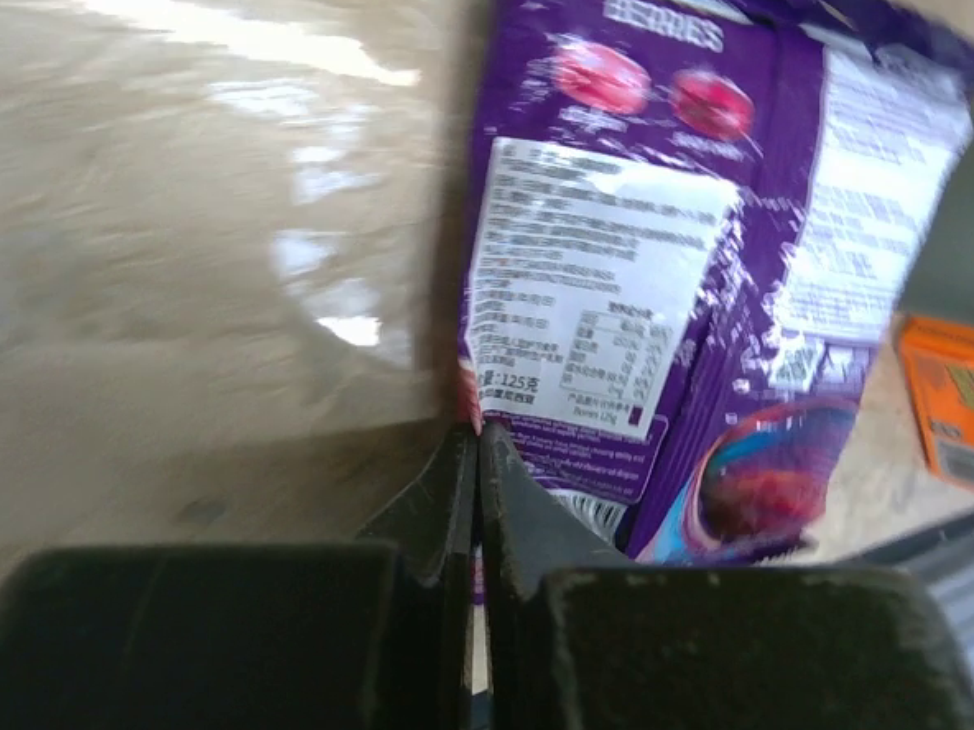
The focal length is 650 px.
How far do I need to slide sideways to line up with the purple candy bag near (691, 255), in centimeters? right: 4.5 centimeters
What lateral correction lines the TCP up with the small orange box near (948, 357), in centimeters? right: 17.6 centimeters
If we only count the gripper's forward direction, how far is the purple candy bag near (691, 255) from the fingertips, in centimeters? about 2.1 centimeters
